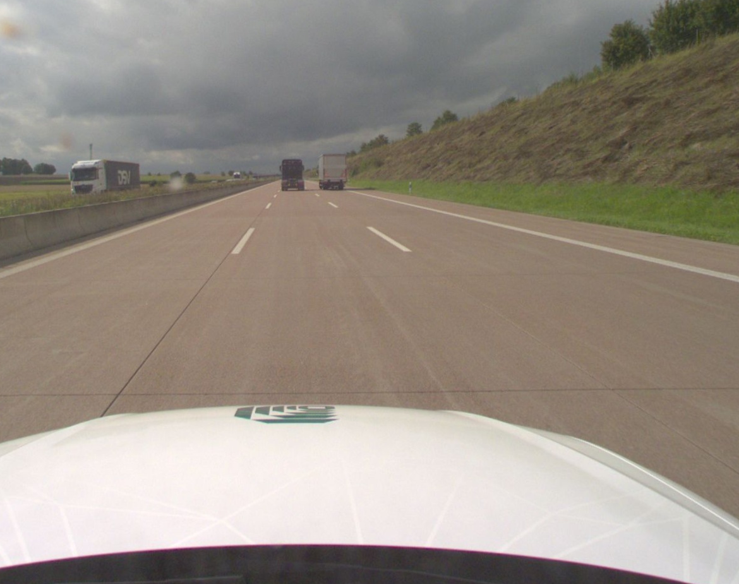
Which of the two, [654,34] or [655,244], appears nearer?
[655,244]

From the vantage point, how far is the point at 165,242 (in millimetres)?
14121

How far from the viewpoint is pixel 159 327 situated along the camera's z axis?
6.21m

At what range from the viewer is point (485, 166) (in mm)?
50211

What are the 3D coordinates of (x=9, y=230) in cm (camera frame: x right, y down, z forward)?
(-755, -117, 1182)

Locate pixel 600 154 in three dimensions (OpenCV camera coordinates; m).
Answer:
(11.81, -7.27, 33.45)

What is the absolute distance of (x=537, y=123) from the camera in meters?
52.2

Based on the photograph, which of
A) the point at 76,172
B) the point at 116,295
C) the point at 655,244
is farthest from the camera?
the point at 76,172

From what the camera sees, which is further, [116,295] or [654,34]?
[654,34]

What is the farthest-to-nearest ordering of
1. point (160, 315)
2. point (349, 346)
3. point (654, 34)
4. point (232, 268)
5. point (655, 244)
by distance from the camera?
point (654, 34) → point (655, 244) → point (232, 268) → point (160, 315) → point (349, 346)

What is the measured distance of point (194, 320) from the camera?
6.53 metres

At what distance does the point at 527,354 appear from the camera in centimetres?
558

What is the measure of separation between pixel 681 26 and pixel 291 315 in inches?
1964

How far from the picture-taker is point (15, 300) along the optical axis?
286 inches

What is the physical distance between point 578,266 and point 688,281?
1693mm

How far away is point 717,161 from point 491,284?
1892 centimetres

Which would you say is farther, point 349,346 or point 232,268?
point 232,268

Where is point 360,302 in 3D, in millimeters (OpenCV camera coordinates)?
(-156, 90, 7620)

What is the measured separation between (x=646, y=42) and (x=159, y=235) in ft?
170

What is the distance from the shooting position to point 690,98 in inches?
1263

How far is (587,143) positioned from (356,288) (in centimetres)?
3223

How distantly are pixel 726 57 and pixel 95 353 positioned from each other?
38396 mm

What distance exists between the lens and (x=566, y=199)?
97.2 feet
